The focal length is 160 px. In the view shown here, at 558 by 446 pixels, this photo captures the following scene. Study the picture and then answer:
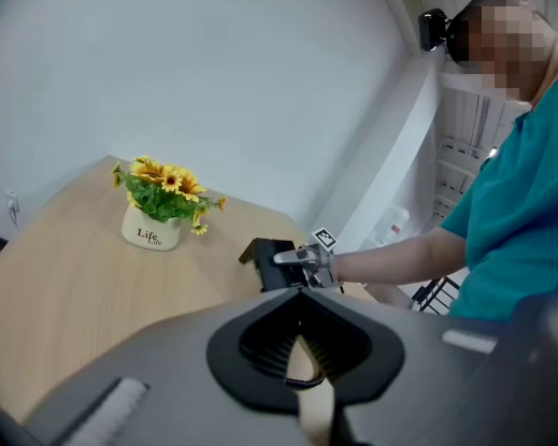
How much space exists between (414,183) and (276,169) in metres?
2.227

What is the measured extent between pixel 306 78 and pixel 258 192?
0.670 meters

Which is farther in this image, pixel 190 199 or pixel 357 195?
pixel 357 195

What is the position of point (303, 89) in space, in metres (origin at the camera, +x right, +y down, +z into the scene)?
(0.116, -0.683, 0.673)

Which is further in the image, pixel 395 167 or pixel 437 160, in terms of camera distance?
pixel 437 160

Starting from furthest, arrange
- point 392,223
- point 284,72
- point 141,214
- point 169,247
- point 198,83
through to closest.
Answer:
point 392,223, point 284,72, point 198,83, point 169,247, point 141,214

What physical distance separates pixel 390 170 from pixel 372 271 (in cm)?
97.6

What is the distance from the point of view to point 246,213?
29.50 inches

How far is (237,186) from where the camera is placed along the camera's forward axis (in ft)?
2.734

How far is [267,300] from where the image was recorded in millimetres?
94

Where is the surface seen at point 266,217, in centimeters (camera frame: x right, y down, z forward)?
(-6.6, -2.7, 83.1)

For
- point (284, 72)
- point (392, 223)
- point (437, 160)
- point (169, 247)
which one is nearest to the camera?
point (169, 247)

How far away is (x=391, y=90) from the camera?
85.2cm

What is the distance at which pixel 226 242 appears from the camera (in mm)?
457

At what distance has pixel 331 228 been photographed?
1099 millimetres

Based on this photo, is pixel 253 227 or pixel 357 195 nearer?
pixel 253 227

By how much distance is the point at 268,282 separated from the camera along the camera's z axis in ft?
1.029

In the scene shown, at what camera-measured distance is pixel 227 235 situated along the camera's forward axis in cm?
49.0

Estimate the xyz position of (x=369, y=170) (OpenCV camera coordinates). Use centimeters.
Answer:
(59.6, -34.7, 94.7)

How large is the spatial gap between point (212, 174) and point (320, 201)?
2.501ft

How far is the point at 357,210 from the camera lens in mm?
998

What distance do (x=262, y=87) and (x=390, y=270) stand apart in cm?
84.9

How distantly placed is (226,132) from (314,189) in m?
0.660
